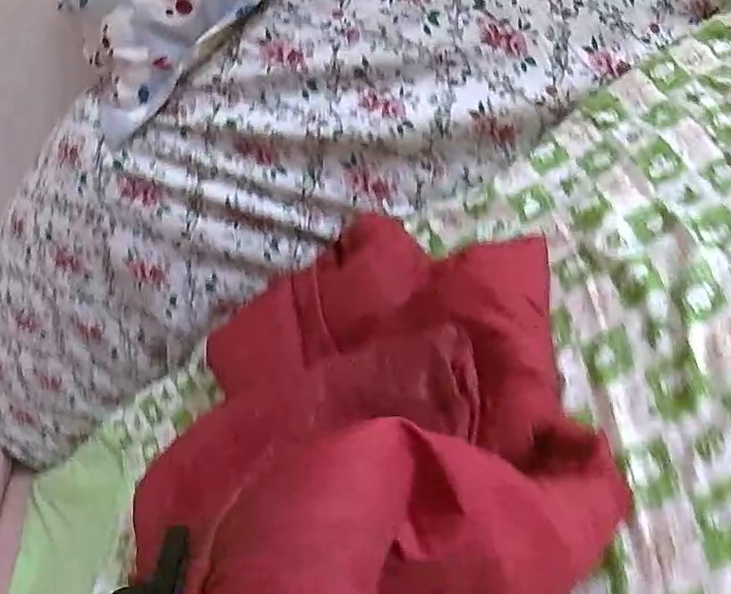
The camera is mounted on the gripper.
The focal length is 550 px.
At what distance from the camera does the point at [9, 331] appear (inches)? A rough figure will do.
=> The point at [9, 331] sits about 27 inches away.
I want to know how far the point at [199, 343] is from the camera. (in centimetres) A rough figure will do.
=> It's roughly 69 centimetres from the lens.
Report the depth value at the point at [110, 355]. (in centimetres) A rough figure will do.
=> It's 70 centimetres away.
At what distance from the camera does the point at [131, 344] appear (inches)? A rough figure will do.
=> Roughly 27 inches.
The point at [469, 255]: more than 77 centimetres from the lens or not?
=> No.
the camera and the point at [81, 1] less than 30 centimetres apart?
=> No.
